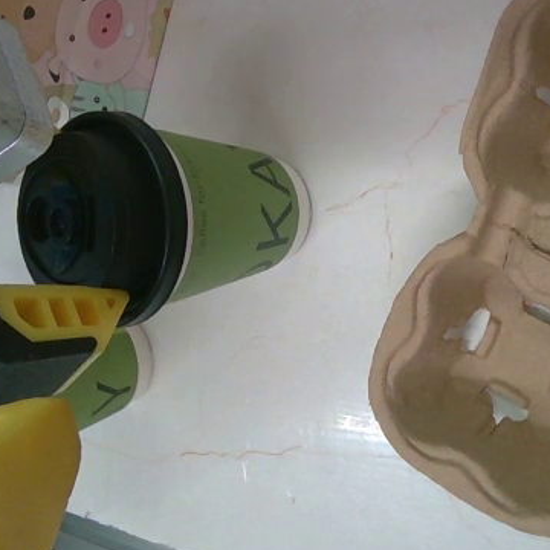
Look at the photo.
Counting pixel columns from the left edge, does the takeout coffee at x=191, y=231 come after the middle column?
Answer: No
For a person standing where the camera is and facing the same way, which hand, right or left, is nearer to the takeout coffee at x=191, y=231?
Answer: Left
